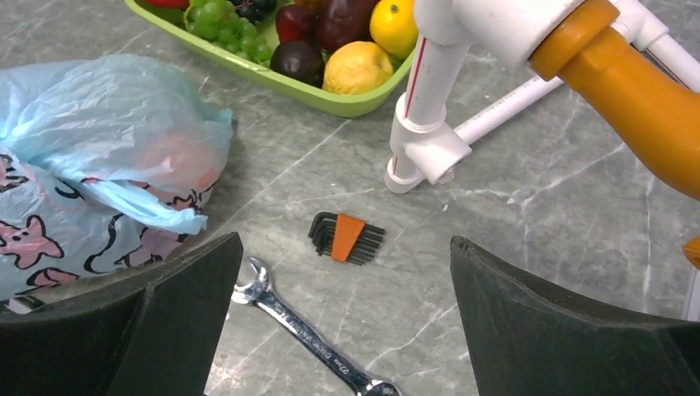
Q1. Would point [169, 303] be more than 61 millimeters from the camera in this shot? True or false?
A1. True

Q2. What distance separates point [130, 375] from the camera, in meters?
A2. 0.08 meters

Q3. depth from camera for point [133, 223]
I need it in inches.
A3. 13 inches

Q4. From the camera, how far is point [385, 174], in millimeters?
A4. 393 millimeters

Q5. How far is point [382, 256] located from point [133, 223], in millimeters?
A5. 243 millimeters

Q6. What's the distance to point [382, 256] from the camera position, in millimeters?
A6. 388 millimeters

